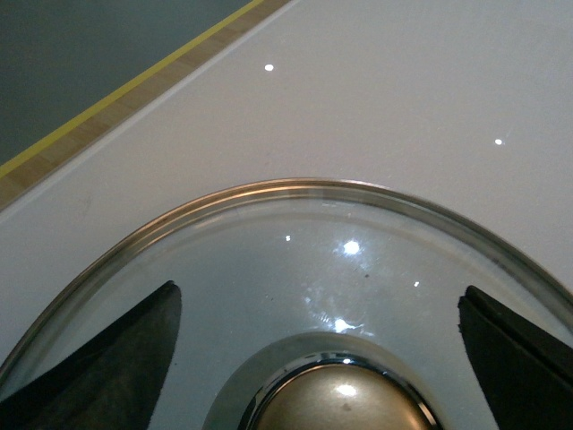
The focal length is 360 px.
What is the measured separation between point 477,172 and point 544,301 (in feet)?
0.285

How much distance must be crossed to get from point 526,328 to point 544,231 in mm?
132

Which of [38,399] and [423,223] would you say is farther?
[423,223]

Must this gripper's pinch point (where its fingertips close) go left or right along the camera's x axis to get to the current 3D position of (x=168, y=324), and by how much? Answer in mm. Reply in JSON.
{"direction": "left", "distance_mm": 39}

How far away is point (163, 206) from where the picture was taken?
0.197 m

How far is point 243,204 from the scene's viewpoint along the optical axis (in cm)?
19.4

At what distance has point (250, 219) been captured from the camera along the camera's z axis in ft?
0.623

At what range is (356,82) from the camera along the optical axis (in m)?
0.269

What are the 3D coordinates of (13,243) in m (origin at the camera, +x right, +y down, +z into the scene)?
(-0.142, 0.012, 0.185)

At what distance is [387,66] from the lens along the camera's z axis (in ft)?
0.922

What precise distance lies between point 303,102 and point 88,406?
23.1 cm

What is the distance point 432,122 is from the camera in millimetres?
241

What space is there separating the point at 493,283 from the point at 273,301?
3.98 inches

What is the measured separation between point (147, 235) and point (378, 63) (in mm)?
221

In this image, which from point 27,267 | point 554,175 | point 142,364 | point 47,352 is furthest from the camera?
point 554,175

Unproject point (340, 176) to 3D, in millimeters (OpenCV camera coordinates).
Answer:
(32, -25, 208)

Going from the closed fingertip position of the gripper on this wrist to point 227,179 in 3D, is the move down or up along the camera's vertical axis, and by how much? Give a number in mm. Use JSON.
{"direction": "up", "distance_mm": 45}

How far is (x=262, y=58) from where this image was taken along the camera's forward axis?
0.289m

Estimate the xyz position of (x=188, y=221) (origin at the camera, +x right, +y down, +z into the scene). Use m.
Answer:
(-0.051, 0.001, 0.187)

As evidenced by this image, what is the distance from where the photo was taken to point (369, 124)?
0.241m

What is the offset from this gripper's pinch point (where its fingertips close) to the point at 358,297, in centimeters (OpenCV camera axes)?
(2.5, 1.4, 6.4)

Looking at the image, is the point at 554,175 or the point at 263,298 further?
the point at 554,175

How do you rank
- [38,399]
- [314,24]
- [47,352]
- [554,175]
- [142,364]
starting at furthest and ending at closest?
[314,24] → [554,175] → [47,352] → [142,364] → [38,399]

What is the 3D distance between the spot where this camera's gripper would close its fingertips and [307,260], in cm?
7.7

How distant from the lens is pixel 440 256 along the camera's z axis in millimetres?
172

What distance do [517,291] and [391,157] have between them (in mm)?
102

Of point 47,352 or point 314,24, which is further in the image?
point 314,24
